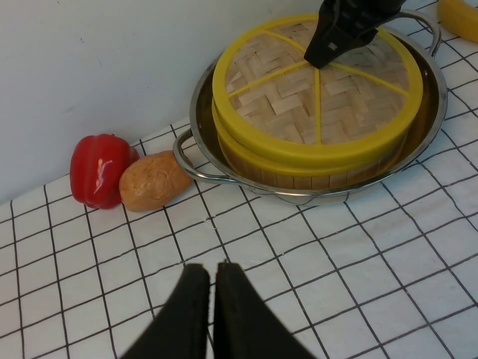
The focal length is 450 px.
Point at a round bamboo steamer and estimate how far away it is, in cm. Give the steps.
Location: (313, 123)
Edge pixels: (213, 101), (420, 101)
Size in pixels = 420 - 213 = 207 px
Real size: about 20.5 cm
Distance from the camera = focal length * real size / size in pixels = 450 * 20.5 / 207 = 44.6 cm
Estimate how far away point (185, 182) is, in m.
0.513
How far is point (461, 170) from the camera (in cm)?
46.8
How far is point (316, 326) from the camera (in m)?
0.416
